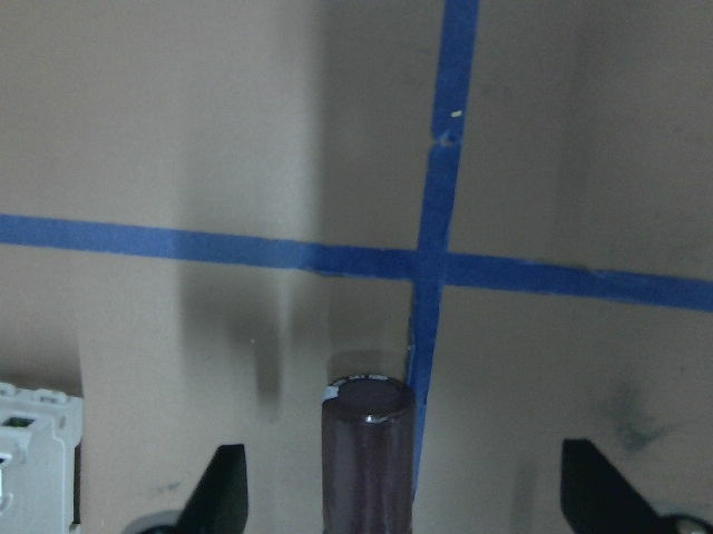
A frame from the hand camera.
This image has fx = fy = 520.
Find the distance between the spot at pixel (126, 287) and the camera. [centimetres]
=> About 17cm
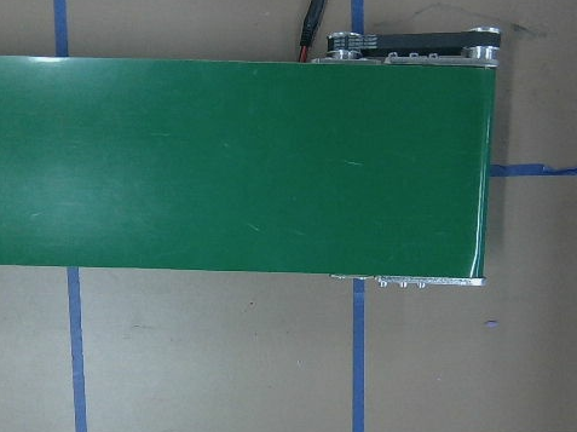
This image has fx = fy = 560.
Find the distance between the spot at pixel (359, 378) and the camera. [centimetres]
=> About 48cm
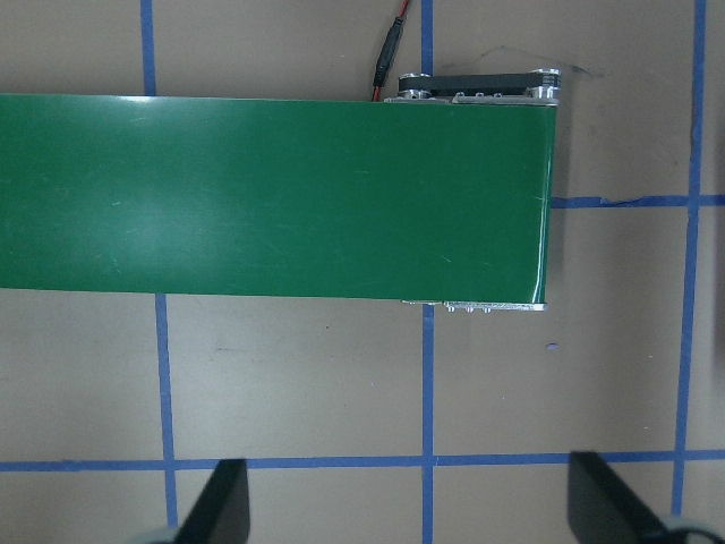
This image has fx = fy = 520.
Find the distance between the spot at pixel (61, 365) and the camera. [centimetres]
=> About 49cm
